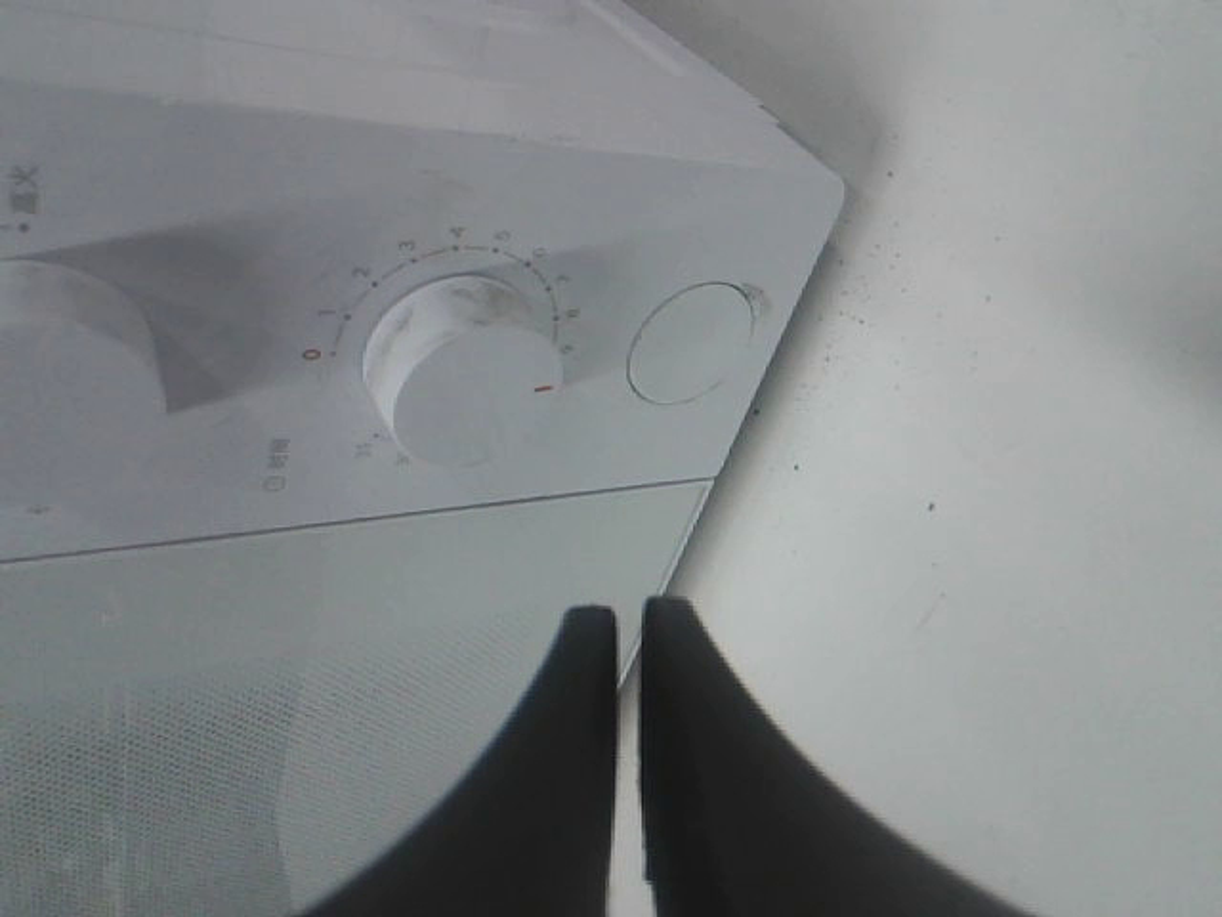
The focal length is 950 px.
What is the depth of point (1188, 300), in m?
0.178
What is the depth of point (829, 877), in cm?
6.2
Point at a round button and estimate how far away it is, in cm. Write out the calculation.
Position in the image: (690, 344)
Edges: (639, 395), (742, 292)
Size in pixels = √((742 - 639)² + (395 - 292)²) = 146 px
Real size ≈ 3.4 cm
Distance = focal length · real size / size in pixels = 950 · 3.4 / 146 = 22.1 cm
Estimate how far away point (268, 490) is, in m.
0.197
